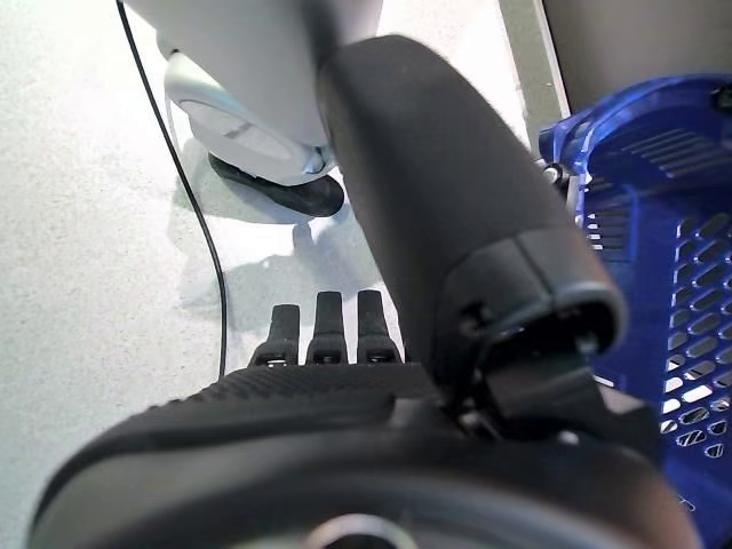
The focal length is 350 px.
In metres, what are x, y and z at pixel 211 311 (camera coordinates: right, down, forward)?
(-0.225, 0.065, 0.523)

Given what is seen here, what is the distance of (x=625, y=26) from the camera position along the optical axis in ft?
1.566

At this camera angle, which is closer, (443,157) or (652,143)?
(443,157)

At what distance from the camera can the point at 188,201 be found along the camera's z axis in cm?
50.8

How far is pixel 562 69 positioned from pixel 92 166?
753 mm

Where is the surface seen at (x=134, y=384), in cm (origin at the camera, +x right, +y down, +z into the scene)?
(-33.0, 17.0, 50.8)

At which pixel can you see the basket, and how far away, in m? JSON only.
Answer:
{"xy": [641, 229], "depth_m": 0.448}

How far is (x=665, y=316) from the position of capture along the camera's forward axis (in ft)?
1.407

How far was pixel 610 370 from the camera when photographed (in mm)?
482

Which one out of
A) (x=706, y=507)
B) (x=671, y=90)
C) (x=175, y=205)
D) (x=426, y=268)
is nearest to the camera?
(x=426, y=268)

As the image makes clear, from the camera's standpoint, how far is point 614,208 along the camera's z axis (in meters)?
0.471

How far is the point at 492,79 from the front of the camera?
57.3cm

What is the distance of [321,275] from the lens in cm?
54.8

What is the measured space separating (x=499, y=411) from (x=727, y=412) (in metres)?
0.507

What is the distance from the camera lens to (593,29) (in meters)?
0.522

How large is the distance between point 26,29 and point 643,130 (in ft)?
2.405

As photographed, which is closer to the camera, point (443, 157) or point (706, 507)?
point (443, 157)

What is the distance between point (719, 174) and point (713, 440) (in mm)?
289
